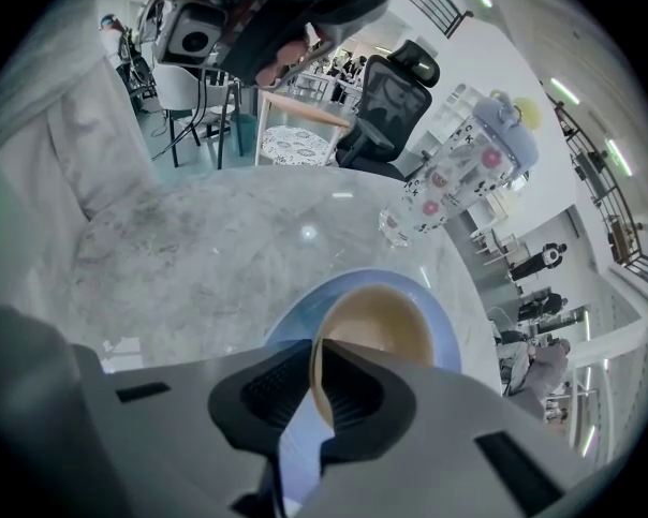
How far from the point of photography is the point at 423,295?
172 mm

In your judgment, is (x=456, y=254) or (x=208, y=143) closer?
(x=456, y=254)

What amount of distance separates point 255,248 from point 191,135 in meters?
1.938

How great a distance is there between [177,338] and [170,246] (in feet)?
0.306

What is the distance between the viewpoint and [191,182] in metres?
0.162

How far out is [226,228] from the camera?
15.8 centimetres

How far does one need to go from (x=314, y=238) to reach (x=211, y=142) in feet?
5.714

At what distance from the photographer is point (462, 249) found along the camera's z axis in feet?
6.493

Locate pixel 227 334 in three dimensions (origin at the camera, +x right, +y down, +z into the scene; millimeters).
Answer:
(-84, 66, 121)

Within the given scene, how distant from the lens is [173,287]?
117mm

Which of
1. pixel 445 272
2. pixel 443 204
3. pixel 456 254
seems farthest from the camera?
pixel 456 254

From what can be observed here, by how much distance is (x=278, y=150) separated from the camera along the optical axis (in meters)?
0.678

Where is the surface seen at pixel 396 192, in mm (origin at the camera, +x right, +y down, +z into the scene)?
(152, -139, 311)

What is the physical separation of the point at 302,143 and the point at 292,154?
157 millimetres

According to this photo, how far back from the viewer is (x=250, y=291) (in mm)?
143

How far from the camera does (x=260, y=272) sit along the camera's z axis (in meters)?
0.154

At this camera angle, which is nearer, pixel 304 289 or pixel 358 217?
pixel 304 289

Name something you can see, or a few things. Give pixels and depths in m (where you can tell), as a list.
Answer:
- bottle [453,168]: 0.127 m
- bowl [389,327]
- plate [298,313]: 0.128 m
